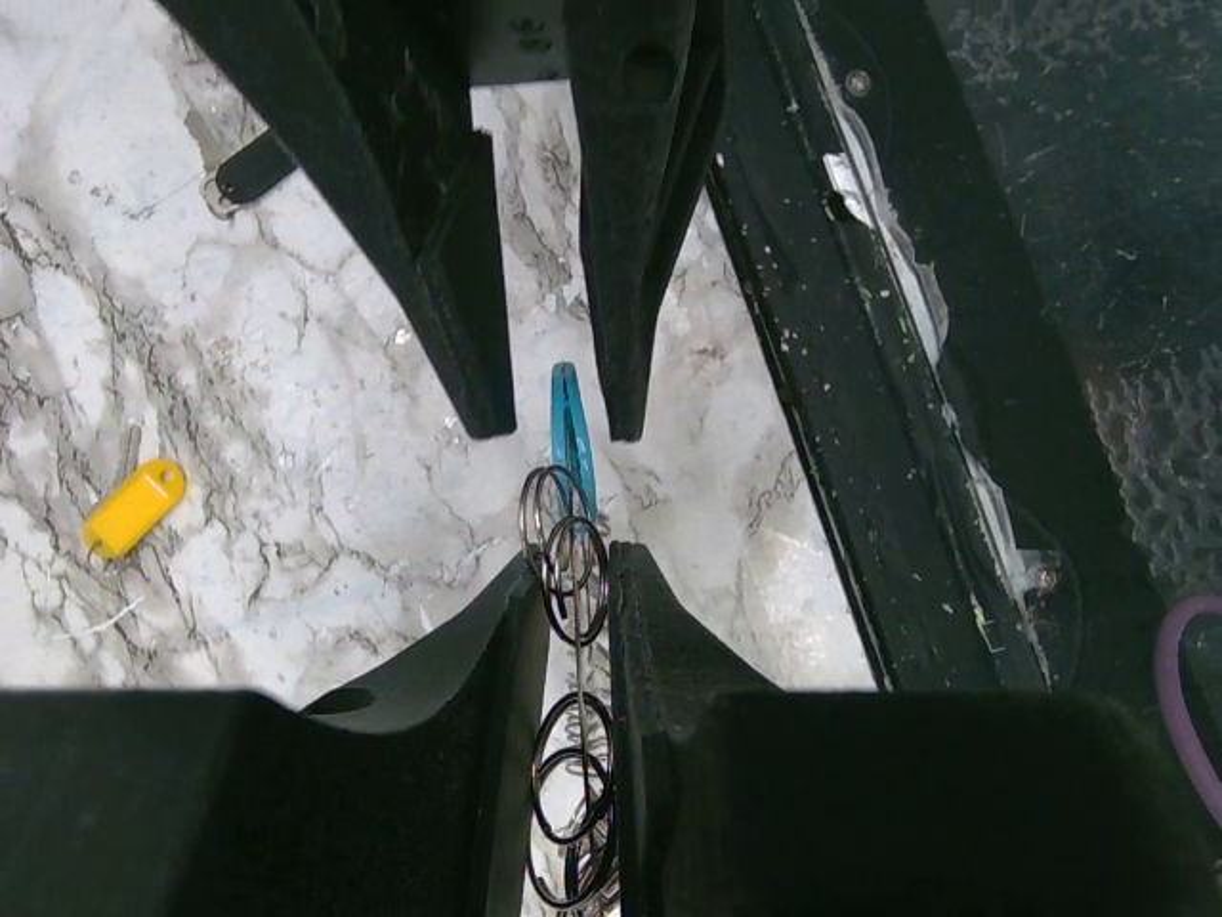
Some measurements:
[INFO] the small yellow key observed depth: 32 cm
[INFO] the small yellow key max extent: 5 cm
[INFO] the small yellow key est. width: 2 cm
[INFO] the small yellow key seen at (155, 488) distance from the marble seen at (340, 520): 8 cm
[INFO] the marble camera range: 32 cm
